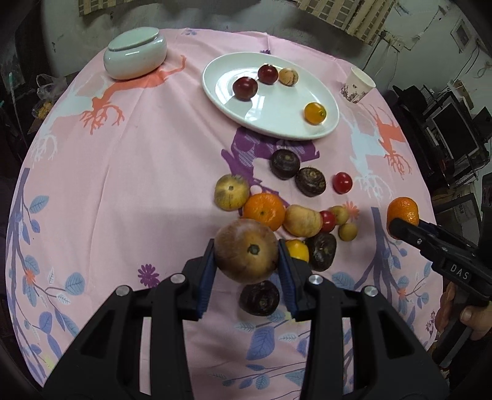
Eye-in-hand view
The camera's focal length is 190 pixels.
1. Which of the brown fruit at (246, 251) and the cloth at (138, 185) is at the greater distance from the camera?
The cloth is further.
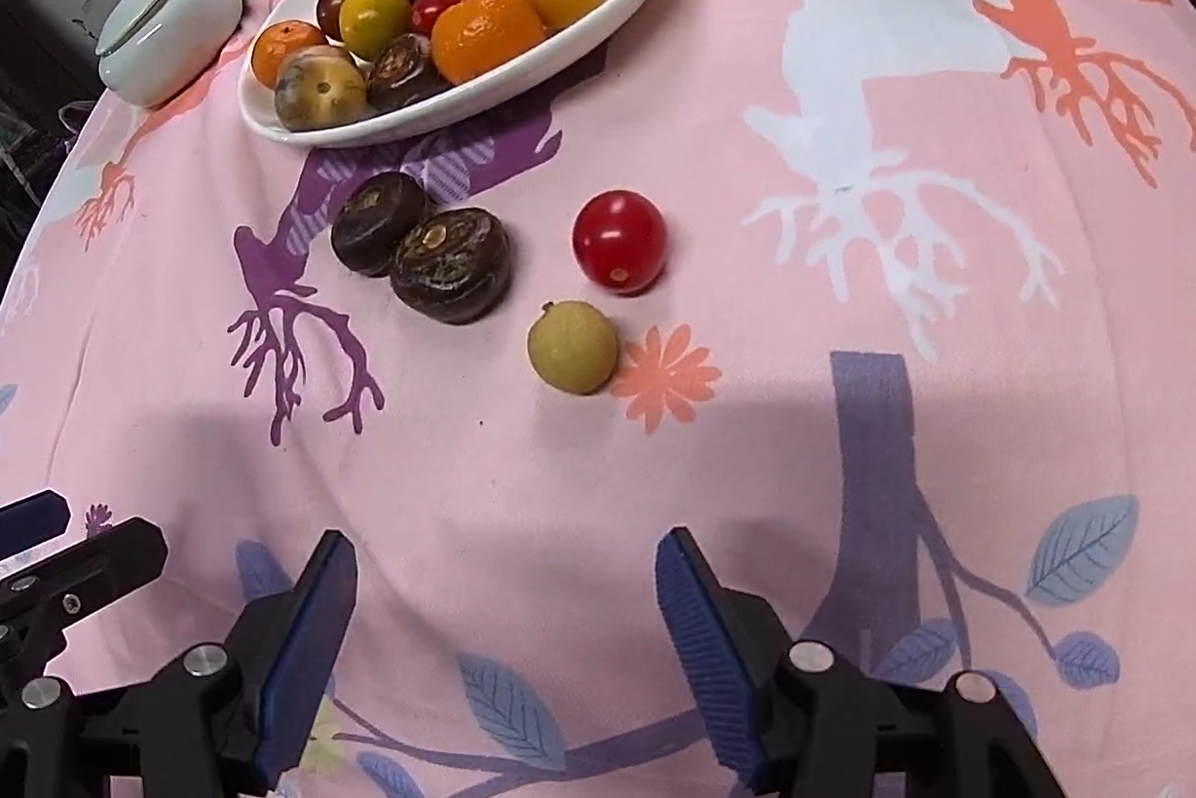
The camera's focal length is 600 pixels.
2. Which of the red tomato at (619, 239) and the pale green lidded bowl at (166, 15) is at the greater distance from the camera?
The pale green lidded bowl is further.
